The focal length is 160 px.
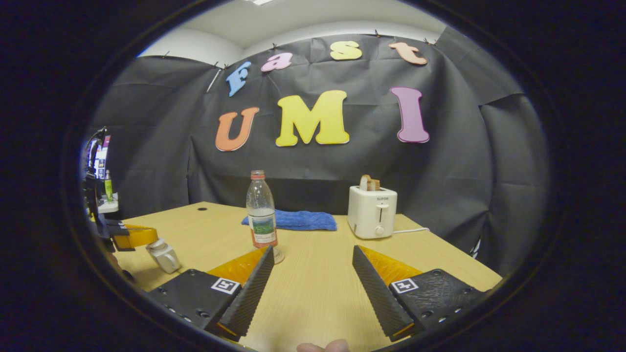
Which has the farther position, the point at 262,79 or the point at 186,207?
the point at 262,79

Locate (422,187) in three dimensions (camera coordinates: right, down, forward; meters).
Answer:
(0.436, 0.032, 0.523)

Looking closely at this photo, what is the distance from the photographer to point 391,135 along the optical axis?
551 mm

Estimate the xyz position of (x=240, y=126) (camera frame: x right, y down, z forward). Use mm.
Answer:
(-444, -364, 823)

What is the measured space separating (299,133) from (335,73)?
18.16 inches

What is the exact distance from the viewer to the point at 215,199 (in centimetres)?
86.4

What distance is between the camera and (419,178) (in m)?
0.53

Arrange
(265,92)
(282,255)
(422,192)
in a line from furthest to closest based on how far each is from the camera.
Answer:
(265,92) → (422,192) → (282,255)

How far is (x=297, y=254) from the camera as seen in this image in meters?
0.35

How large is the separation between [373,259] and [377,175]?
538mm

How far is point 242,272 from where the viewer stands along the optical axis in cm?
8.6

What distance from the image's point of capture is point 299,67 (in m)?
0.73

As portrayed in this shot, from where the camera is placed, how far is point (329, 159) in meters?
0.65

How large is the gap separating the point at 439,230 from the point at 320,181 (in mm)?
589

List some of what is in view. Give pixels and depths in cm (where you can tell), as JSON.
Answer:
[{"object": "small white teapot", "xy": [165, 256]}, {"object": "clear water bottle", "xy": [261, 215]}, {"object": "folded blue towel", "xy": [293, 220], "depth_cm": 57.1}, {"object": "white toaster", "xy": [372, 212], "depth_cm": 40.2}]

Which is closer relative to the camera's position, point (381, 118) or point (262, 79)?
point (381, 118)

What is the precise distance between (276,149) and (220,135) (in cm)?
49.3

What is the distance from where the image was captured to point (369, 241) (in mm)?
407
